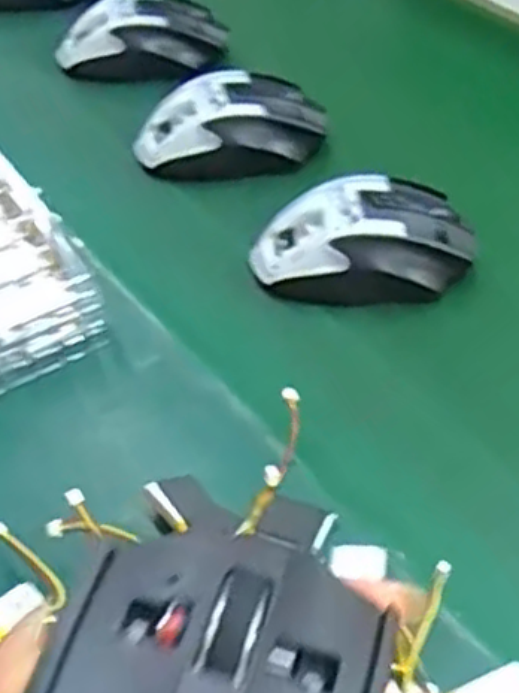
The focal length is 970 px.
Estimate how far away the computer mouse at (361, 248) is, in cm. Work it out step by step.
Endpoints: (248, 252), (475, 252)
True size ≈ 11.9 cm
Size in the image = 475 − 248 = 227 px
Distance from the camera = focal length × true size / size in the image = 970 × 11.9 / 227 = 50.9 cm
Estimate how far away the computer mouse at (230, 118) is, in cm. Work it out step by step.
Endpoints: (137, 134), (327, 133)
True size ≈ 11.6 cm
Size in the image = √((327 − 137)² + (134 − 133)²) = 190 px
Distance from the camera = focal length × true size / size in the image = 970 × 11.6 / 190 = 59.2 cm
